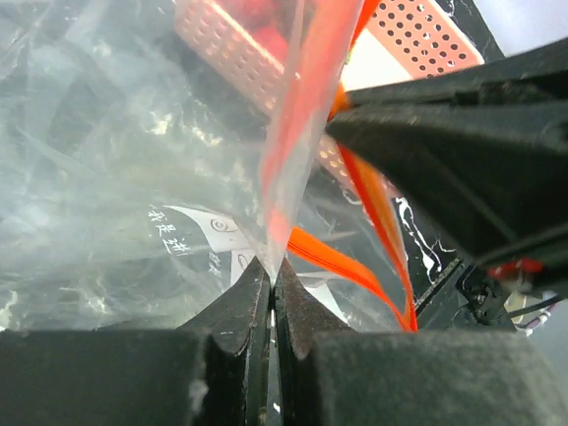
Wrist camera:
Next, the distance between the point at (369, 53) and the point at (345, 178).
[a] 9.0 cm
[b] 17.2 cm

b

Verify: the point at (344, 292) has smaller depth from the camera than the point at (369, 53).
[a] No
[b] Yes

b

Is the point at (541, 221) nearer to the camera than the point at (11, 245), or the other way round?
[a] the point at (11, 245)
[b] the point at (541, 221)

b

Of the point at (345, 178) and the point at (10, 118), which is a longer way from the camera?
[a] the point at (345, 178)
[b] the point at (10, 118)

a

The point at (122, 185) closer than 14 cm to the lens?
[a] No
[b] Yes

a

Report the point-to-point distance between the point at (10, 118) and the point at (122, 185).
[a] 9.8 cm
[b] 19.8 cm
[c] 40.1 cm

a

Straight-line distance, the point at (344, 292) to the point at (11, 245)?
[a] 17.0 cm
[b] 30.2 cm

b

